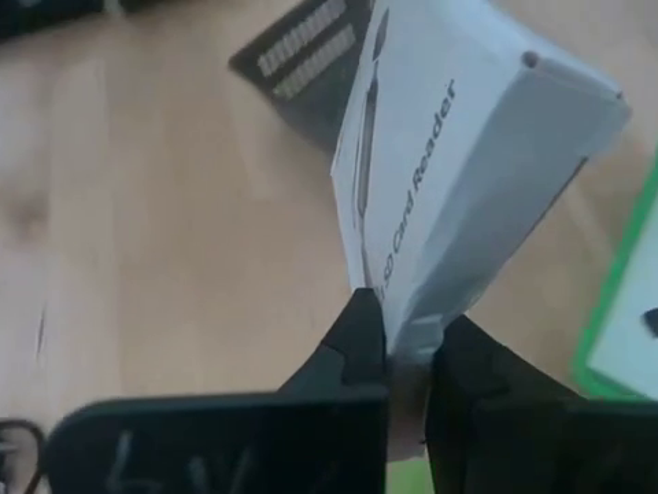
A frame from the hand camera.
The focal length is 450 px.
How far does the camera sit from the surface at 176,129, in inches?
13.0 in.
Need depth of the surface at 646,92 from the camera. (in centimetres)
26.9 cm.
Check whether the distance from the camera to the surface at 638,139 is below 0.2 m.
Nope.
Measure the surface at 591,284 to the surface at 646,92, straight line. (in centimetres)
13.9 cm.
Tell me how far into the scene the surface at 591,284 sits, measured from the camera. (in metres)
0.228 m.
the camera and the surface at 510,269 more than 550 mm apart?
Nope.
